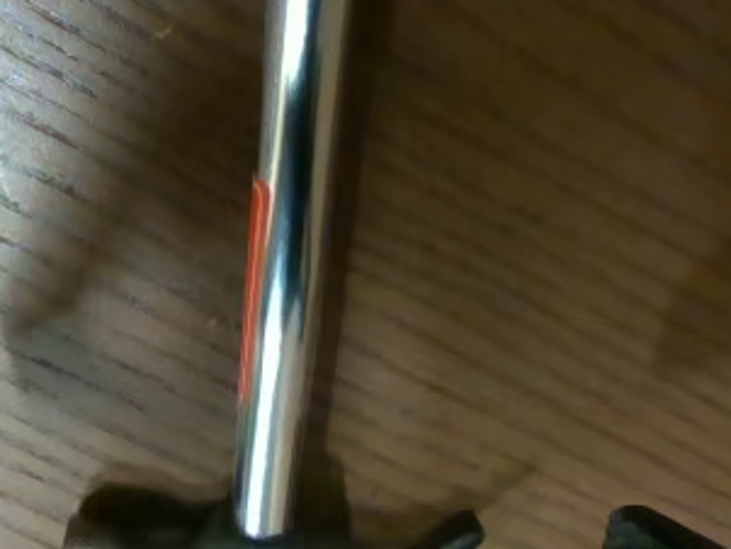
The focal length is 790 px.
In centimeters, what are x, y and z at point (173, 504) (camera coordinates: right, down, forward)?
(-3.2, 3.8, 12.5)

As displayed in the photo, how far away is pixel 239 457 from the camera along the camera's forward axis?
0.366 ft

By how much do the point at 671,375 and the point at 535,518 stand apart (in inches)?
1.24

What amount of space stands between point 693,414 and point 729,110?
0.150ft

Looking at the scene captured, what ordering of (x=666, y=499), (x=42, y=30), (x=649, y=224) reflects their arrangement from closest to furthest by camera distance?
(x=42, y=30) < (x=649, y=224) < (x=666, y=499)

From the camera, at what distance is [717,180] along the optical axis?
109mm

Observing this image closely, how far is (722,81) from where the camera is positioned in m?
0.103

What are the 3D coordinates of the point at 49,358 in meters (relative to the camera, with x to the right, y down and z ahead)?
(-0.047, 0.012, 0.111)

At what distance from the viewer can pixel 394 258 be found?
0.358 feet

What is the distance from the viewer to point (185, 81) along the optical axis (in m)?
0.095

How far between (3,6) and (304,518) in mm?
89

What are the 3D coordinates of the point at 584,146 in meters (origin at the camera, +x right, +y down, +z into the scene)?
(0.026, -0.016, 0.105)

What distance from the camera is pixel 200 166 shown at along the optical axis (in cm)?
10.0

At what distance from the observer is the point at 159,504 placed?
0.125m

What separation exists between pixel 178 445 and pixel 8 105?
5.7cm

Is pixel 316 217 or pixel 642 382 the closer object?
pixel 316 217

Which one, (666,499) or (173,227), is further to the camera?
(666,499)

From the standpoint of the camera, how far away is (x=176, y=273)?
0.107 metres

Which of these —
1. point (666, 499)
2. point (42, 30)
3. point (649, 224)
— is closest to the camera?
point (42, 30)

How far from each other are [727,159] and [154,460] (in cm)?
9.0

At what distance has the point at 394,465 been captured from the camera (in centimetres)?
12.5

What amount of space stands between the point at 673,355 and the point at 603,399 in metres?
0.011
